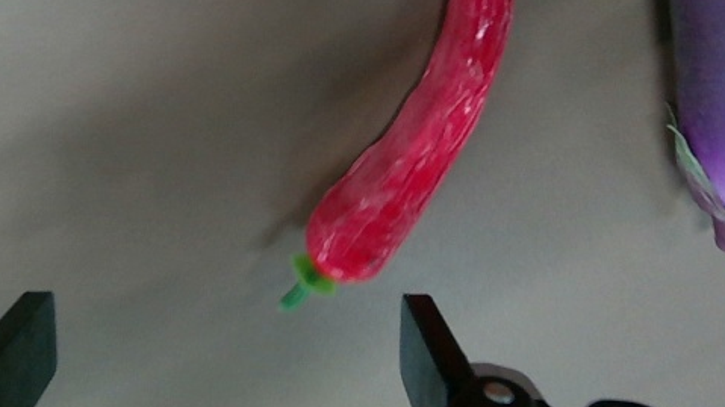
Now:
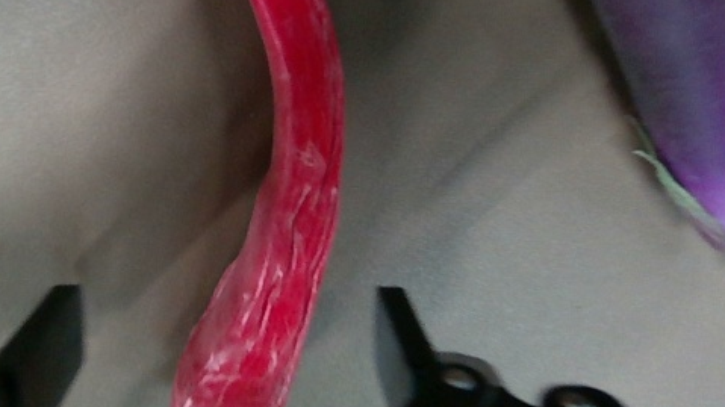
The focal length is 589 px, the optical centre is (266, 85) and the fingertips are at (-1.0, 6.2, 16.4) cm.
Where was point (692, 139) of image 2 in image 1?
[714, 121]
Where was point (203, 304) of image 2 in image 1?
[339, 173]
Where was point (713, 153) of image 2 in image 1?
out of view
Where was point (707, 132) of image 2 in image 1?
out of view
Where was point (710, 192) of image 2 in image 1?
[714, 162]
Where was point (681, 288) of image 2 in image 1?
[664, 241]
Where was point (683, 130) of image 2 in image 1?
[710, 113]
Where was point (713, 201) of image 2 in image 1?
[714, 169]
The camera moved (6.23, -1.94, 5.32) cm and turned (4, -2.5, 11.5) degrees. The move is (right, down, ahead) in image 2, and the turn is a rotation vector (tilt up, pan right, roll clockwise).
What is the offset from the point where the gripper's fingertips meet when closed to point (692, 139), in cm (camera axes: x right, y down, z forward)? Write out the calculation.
In image 1: (714, 121)
Lens distortion: small
Corrected for the turn = (714, 121) rotated by (-4, 2.5, -11.5) degrees = (759, 68)
Disparity in y = 68 - 139 = -71 px
Pixels from centre = 68 - 85 = -17 px
Depth = (focal length * move down - pixels from centre * move ahead) / disparity = (589 * (-1.94) - (-17) * 5.32) / (-71) = (-1142.66 - (-90.44)) / (-71) = -1052.22 / (-71) = 14.8 cm
Right of the camera = (x - centre x) * depth / focal length = (692 - 266) * 14.8 / 589 = 10.7 cm
Down from the camera = (y - centre y) * depth / focal length = (139 - 85) * 14.8 / 589 = 1.4 cm
From the fingertips = (right, down, depth) - fingertips = (10.7, 1.4, 14.8) - (-1.0, 6.2, 16.4) = (11.7, -4.8, -1.6) cm
Between the fingers? no
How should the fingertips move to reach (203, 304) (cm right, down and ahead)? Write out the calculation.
In image 1: (339, 173)
Lens distortion: small
Corrected for the turn = (339, 173) rotated by (-4, 2.5, -11.5) degrees = (387, 197)
Disparity in x = 387 - 203 = 184 px
Pixels from centre = 387 - 266 = 121 px
Depth = (focal length * move right - pixels from centre * move ahead) / disparity = (589 * 6.23 - 121 * 5.32) / 184 = (3669.47 - 643.72) / 184 = 3025.75 / 184 = 16.4 cm
Right of the camera = (x - centre x) * depth / focal length = (203 - 266) * 16.4 / 589 = -1.8 cm
Down from the camera = (y - centre y) * depth / focal length = (304 - 85) * 16.4 / 589 = 6.1 cm
From the fingertips = (right, down, depth) - fingertips = (-1.8, 6.1, 16.4) - (-1.0, 6.2, 16.4) = (-0.8, -0.1, 0.0) cm
Between the fingers? yes
